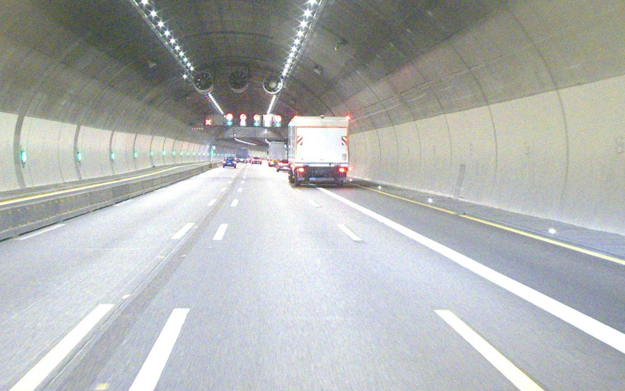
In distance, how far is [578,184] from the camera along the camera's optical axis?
1324 inches

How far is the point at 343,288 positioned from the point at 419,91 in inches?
1788

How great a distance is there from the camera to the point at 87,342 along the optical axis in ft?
38.7

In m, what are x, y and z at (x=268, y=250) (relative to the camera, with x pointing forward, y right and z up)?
(23.12, -0.70, -0.85)

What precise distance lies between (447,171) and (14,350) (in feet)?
156

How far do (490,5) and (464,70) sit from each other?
36.0 ft

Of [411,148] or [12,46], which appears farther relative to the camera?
[411,148]

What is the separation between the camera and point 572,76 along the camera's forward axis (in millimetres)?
32922

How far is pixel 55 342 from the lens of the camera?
11788 millimetres

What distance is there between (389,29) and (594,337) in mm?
41977

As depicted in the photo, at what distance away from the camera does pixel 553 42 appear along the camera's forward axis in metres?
32.9

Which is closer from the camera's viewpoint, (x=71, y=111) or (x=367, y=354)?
(x=367, y=354)

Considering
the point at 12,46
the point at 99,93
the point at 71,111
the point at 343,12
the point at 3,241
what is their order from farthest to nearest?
1. the point at 99,93
2. the point at 71,111
3. the point at 343,12
4. the point at 12,46
5. the point at 3,241

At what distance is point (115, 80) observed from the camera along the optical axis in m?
78.1

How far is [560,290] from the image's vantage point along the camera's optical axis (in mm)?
16980

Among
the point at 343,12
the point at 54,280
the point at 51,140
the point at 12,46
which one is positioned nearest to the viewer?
the point at 54,280

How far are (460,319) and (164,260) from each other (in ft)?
25.0

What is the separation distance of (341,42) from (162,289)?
5482cm

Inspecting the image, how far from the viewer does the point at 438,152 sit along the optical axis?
61340mm

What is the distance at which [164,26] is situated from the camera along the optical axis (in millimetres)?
68569

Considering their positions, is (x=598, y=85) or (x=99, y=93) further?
(x=99, y=93)

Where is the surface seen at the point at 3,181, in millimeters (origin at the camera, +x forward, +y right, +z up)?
(53196, -11165, 480)

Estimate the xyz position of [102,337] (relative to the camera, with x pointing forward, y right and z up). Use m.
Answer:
(12.06, -1.72, -1.15)
